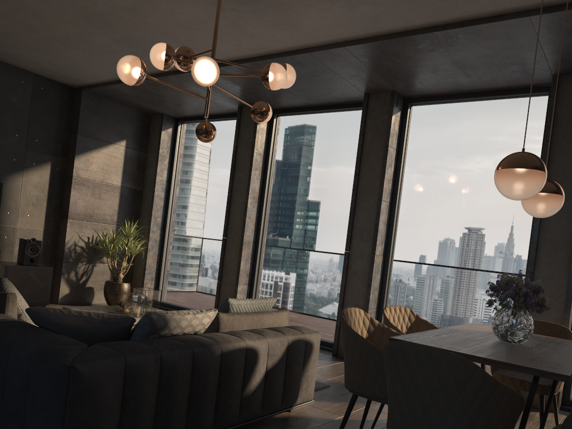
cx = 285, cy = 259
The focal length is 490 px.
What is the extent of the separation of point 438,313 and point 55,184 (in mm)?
5369

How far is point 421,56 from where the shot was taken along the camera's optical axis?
4.43m

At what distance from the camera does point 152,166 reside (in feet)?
25.4

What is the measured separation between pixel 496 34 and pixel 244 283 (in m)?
4.10

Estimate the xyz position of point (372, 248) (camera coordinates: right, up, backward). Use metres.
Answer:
(0.96, 0.13, -5.43)

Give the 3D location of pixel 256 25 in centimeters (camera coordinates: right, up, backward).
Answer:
(-26, 205, -432)

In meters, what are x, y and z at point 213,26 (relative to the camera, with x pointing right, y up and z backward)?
(-0.66, 2.10, -4.45)

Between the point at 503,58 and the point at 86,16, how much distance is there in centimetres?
377

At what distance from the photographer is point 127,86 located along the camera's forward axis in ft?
21.1

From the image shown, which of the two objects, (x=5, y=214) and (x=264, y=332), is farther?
(x=5, y=214)

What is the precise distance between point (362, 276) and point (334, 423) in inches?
95.1

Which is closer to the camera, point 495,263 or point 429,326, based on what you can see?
point 429,326

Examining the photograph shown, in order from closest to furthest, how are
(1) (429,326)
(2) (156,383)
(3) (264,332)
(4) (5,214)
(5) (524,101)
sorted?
(2) (156,383) → (3) (264,332) → (1) (429,326) → (5) (524,101) → (4) (5,214)

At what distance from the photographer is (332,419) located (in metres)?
3.43

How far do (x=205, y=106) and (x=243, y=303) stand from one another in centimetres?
153

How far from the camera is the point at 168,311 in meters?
2.68

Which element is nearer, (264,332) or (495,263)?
(264,332)

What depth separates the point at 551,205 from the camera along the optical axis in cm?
292

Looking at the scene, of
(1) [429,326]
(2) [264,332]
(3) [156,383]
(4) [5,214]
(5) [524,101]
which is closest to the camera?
(3) [156,383]

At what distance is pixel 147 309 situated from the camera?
191 inches

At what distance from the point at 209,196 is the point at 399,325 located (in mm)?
4559

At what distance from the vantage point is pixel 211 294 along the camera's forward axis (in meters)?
7.21

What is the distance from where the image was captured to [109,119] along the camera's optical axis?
23.8 ft
